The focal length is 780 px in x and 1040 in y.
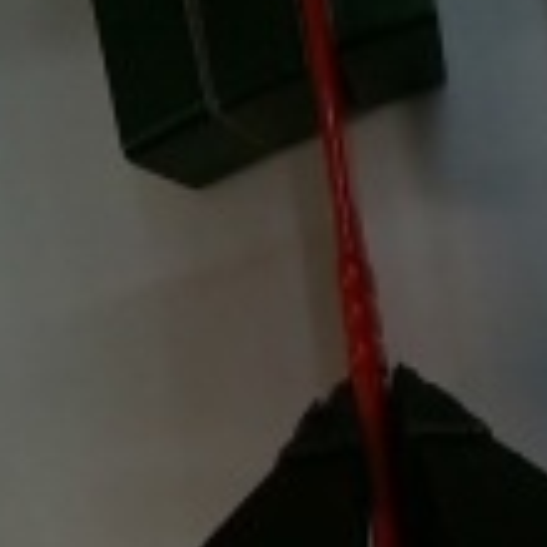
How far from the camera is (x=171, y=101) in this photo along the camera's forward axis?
0.163 m

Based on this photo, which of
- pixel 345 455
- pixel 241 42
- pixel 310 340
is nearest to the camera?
pixel 345 455

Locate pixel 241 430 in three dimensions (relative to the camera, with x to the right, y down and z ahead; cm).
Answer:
(-0.8, 3.0, 20.0)

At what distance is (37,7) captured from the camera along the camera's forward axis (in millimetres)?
223

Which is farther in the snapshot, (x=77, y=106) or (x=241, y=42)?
(x=77, y=106)

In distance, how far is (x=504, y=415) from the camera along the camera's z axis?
17.9 centimetres

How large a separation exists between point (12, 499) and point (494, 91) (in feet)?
0.501

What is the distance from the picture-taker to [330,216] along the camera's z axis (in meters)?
0.194

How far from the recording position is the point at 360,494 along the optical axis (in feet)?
0.322

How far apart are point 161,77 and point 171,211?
48 millimetres

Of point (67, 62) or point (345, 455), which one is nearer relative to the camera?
point (345, 455)

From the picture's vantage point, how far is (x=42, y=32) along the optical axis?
222 millimetres

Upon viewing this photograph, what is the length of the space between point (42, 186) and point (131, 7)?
0.068m

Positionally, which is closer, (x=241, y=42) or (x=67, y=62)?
(x=241, y=42)

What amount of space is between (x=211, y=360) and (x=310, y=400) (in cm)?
2.8

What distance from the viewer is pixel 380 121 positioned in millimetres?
191

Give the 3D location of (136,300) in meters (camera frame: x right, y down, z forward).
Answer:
(-0.036, 0.006, 0.211)

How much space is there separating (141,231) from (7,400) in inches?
2.11

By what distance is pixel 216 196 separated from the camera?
204mm

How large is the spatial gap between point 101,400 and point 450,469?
0.435ft

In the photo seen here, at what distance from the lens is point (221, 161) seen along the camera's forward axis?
189mm

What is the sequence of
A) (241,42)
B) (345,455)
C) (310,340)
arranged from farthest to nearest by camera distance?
(310,340) → (241,42) → (345,455)

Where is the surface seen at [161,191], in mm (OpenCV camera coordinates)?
(-29, -16, 209)
